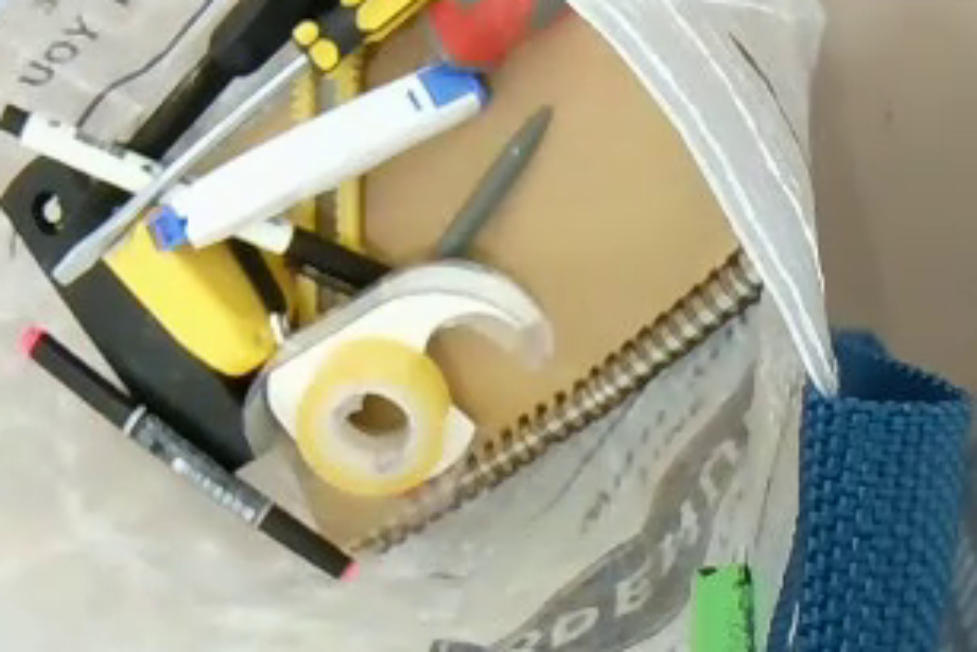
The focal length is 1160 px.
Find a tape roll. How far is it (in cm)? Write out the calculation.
Position in the image: (367, 456)
Edge pixels: (301, 405), (448, 429)
Apparent span = sqrt((448 - 301)^2 + (429 - 405)^2) = 149 px
Real span ≈ 3.3 cm
Distance = focal length * real span / apparent span = 1160 * 3.3 / 149 = 25.7 cm
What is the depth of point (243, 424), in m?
0.256
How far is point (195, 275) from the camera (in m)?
0.237
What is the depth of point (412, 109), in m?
0.227
